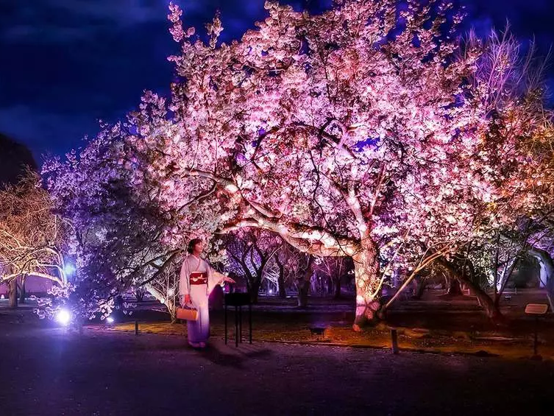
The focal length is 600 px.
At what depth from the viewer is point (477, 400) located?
22.9 ft

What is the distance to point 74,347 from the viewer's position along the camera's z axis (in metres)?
13.9

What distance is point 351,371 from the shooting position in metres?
9.31

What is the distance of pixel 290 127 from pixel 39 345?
8183 millimetres

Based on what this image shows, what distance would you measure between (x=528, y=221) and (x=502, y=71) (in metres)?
6.06

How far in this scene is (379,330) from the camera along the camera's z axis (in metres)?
16.4

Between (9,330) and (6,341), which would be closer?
(6,341)

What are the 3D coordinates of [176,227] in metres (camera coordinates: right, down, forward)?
(-2.54, 0.50, 15.15)

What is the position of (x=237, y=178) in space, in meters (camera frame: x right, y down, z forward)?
(-1.02, -0.76, 15.46)

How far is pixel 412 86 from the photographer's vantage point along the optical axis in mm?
15660

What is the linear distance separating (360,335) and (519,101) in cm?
1063

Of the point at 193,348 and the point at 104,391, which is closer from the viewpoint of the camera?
the point at 104,391

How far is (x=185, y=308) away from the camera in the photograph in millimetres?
12015

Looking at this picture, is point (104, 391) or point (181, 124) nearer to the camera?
point (104, 391)

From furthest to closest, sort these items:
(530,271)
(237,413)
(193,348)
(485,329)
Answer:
(530,271), (485,329), (193,348), (237,413)

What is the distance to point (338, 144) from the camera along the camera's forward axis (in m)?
15.6

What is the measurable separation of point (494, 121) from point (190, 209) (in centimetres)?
856

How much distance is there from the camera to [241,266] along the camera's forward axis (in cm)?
4043

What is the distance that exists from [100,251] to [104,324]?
10.3m

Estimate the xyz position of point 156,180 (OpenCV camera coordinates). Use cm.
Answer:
(-293, -68, 1461)

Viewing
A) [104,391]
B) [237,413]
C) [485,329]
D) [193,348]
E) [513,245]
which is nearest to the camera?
[237,413]

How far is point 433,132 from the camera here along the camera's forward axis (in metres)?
15.5

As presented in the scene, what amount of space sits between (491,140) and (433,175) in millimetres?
2015
